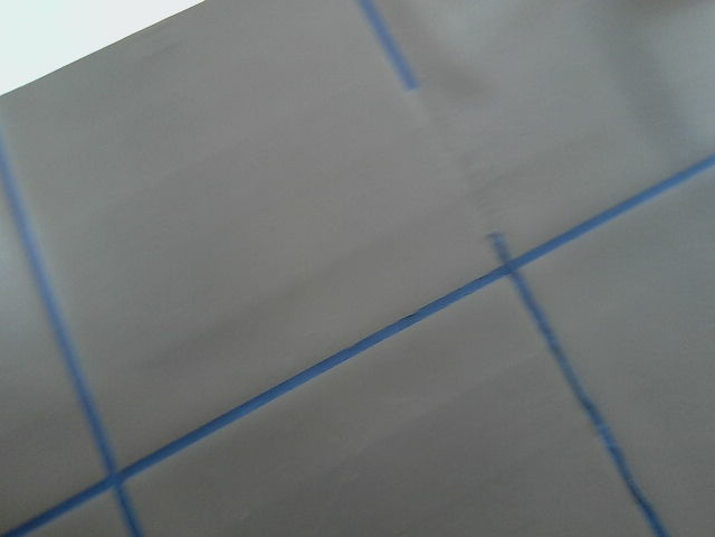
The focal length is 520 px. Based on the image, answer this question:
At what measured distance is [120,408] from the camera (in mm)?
469

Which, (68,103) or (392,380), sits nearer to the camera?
(392,380)

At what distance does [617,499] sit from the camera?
44.7cm

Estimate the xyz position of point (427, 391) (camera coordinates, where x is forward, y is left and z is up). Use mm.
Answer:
(468, -62, -107)

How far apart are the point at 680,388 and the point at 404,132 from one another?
34.8 centimetres

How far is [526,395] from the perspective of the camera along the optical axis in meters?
0.466

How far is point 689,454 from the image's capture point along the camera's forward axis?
0.453 metres

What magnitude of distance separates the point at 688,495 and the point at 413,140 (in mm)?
403

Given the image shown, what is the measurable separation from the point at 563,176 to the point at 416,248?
6.38 inches

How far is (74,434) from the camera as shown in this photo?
0.465 metres

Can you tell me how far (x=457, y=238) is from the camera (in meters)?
0.496

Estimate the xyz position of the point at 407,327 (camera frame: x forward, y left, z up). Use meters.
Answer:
(0.480, -0.045, -0.051)

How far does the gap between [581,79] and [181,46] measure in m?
0.413

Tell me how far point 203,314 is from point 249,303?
44mm

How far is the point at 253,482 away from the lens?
0.455 meters

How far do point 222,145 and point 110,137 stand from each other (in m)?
0.115

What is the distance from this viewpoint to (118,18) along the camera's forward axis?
54.9 centimetres

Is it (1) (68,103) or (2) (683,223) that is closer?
(2) (683,223)

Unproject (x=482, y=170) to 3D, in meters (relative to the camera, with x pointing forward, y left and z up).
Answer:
(0.509, -0.121, 0.099)

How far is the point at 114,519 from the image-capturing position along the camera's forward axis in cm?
45.0

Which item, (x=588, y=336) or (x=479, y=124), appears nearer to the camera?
(x=588, y=336)
